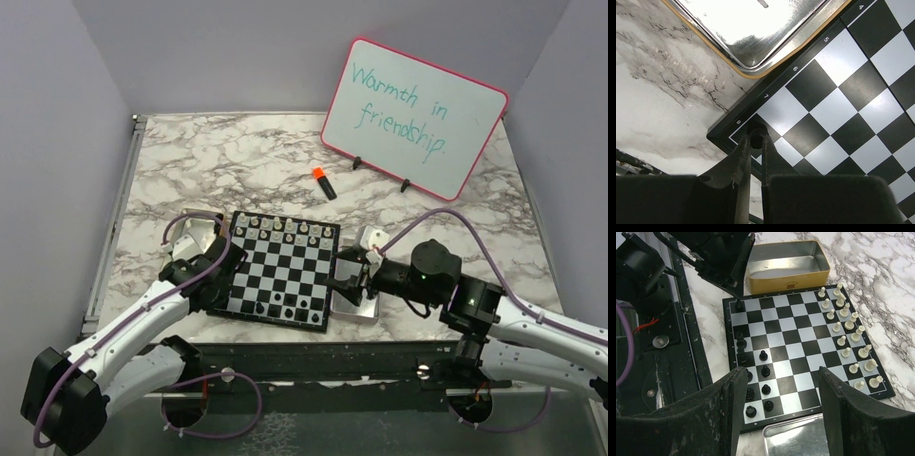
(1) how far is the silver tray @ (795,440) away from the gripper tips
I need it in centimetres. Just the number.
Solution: 22
